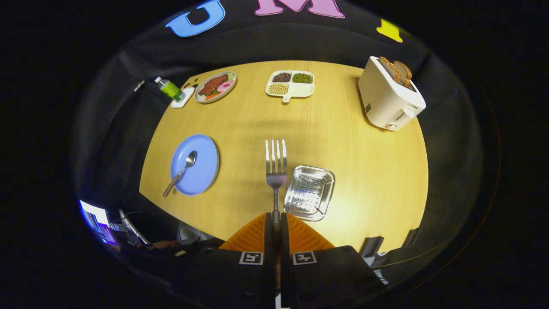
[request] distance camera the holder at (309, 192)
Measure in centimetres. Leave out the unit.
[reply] 30.0
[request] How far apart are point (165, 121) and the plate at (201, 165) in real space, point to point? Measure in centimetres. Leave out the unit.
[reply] 41.6
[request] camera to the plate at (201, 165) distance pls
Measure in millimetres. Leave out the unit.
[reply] 376
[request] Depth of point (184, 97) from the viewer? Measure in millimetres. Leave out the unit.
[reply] 511
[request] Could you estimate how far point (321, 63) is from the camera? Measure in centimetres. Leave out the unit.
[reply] 42.8
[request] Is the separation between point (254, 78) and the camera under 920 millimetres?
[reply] yes
